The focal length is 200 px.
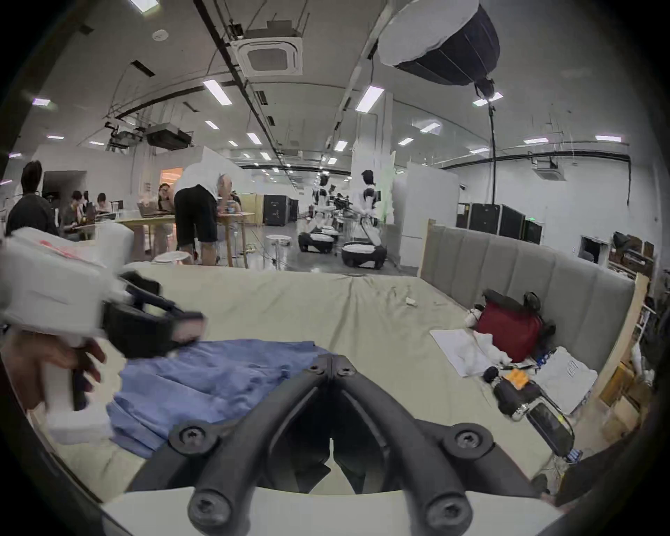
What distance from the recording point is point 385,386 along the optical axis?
14.93 inches

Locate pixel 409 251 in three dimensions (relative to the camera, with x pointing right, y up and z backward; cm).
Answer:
(122.7, 27.4, -313.5)

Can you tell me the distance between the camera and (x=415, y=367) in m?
0.44

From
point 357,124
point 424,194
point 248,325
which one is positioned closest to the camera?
point 248,325

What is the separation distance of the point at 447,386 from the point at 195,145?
854.7cm

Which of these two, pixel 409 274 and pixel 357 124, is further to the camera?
pixel 357 124

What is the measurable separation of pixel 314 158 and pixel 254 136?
294.8 cm

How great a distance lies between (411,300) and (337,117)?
281.12 inches

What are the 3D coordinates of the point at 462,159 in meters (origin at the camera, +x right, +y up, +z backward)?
(5.355, 4.561, -6.443)

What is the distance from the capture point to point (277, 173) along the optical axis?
773.6 cm

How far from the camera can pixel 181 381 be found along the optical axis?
0.936ft

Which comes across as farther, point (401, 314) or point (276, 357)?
point (401, 314)

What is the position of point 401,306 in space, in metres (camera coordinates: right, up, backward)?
(0.276, -0.157, -0.788)

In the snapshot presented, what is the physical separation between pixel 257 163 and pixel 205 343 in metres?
9.28

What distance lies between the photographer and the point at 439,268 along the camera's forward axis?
1001mm

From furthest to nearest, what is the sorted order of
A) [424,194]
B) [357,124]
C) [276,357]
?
[357,124], [424,194], [276,357]

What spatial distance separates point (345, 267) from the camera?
3100 mm

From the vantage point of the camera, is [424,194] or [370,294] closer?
[370,294]

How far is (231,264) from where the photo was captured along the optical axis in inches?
71.59

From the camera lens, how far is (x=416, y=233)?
120.14 inches

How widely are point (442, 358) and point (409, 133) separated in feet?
27.10

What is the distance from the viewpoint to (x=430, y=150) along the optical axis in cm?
693.8

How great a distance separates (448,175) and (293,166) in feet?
21.99
